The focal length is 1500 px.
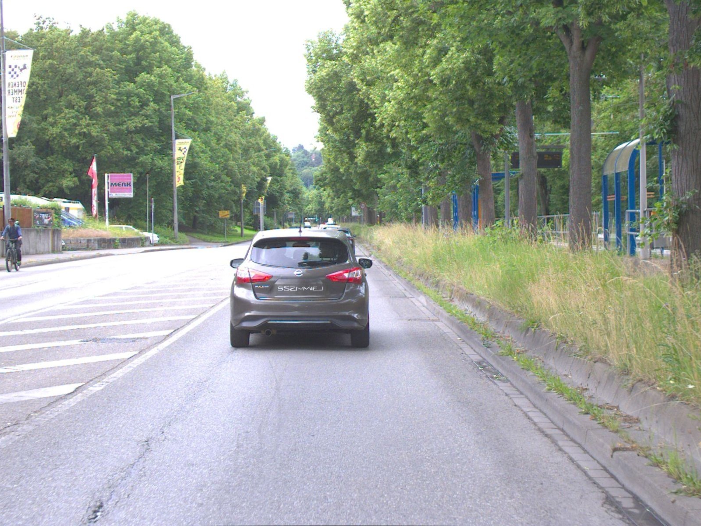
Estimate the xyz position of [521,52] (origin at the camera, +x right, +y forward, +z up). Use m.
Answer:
(3.33, 29.35, 4.07)

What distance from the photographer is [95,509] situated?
7.90 m

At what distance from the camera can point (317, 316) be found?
58.5 feet

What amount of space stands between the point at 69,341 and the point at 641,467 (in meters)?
11.7

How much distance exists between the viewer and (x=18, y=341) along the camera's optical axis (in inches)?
764

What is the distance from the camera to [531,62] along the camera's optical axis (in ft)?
95.1

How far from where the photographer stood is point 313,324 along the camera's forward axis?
58.7ft

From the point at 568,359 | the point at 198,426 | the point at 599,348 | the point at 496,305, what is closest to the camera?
the point at 198,426

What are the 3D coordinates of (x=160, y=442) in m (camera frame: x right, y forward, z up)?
(-1.35, 10.60, -1.26)

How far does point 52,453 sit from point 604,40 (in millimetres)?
18642

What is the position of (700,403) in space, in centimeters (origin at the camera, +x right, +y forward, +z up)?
(226, 975, -90)

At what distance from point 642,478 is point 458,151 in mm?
34932

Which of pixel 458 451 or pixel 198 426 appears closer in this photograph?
pixel 458 451

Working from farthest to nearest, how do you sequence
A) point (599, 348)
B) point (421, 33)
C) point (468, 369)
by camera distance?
point (421, 33), point (468, 369), point (599, 348)

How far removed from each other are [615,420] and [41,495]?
440 centimetres

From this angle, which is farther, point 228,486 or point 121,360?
point 121,360

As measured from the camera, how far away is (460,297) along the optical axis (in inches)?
1135

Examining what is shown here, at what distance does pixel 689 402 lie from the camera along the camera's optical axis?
10.0 meters

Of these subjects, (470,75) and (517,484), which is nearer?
(517,484)

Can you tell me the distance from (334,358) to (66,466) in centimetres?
835

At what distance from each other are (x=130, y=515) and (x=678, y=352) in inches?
173

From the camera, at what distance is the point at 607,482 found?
366 inches

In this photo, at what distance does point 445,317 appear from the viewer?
85.1ft
